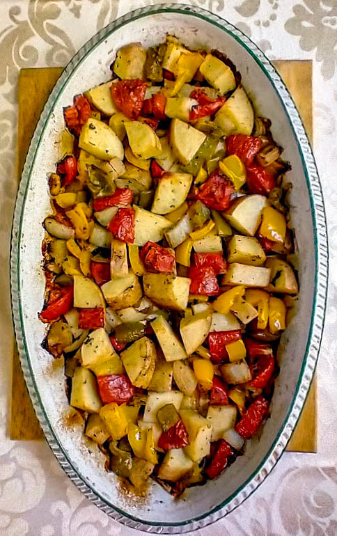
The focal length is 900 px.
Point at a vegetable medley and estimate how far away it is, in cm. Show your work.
Pixel: (168, 263)
Opposite edges: (168, 37), (172, 493)
Size in the image = sqrt((172 - 168)**2 + (493 - 37)**2) = 456 px
True size ~ 31.9 cm
Distance = focal length * true size / size in the image = 900 * 31.9 / 456 = 63.0 cm
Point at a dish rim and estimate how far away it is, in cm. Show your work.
Pixel: (319, 274)
Opposite edges: (182, 529), (186, 7)
Size in the image = sqrt((186 - 182)**2 + (529 - 7)**2) = 522 px
True size ~ 35.2 cm
Distance = focal length * true size / size in the image = 900 * 35.2 / 522 = 60.7 cm
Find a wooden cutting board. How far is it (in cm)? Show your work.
Pixel: (26, 124)
Opposite edges: (60, 69), (291, 450)
Size in the image = sqrt((291 - 60)**2 + (450 - 69)**2) = 446 px
True size ~ 33.5 cm
Distance = focal length * true size / size in the image = 900 * 33.5 / 446 = 67.6 cm
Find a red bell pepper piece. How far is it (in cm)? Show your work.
Pixel: (216, 191)
Opposite edges: (214, 208), (218, 169)
Size in the image = sqrt((218 - 214)**2 + (208 - 169)**2) = 39 px
True size ~ 2.7 cm
Distance = focal length * true size / size in the image = 900 * 2.7 / 39 = 62.3 cm
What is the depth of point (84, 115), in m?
0.645
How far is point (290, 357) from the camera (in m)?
0.609
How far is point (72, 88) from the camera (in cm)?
64.0
